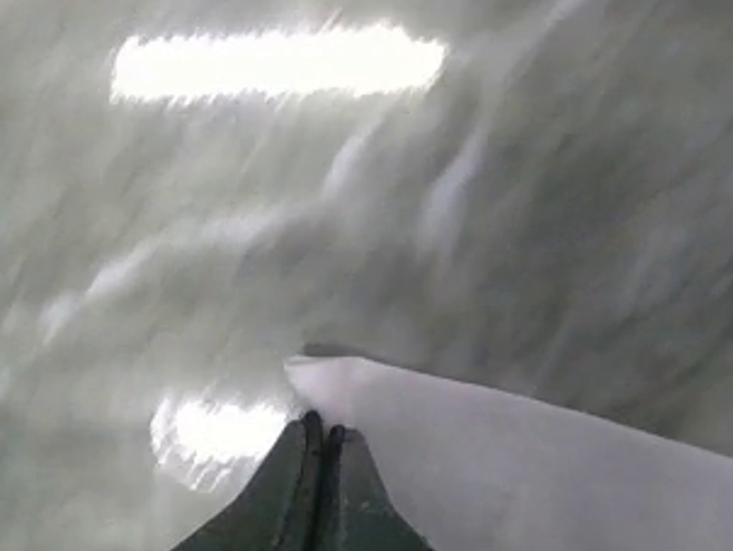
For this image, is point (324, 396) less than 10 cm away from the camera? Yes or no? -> no
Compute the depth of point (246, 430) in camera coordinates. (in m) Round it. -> about 0.15 m
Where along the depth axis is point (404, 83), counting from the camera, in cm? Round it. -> about 14 cm
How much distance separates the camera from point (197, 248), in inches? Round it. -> about 6 in
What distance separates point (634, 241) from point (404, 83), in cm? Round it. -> about 4 cm
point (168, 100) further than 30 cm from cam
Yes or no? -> no
